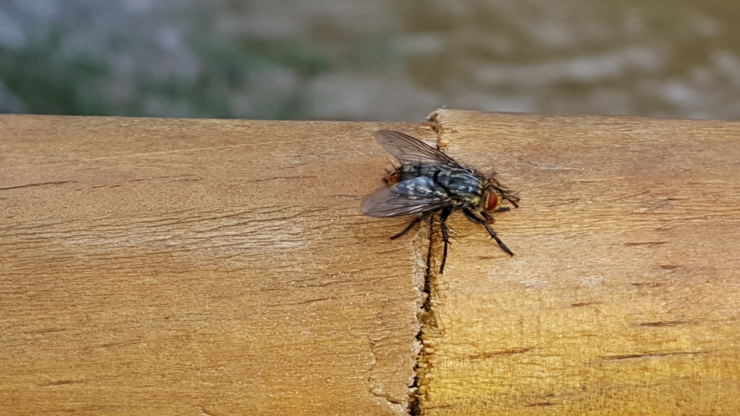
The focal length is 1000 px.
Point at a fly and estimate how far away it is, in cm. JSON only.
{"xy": [434, 189], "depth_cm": 9.3}
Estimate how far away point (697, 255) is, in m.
0.084
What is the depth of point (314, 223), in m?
0.085
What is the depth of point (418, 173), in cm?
9.3
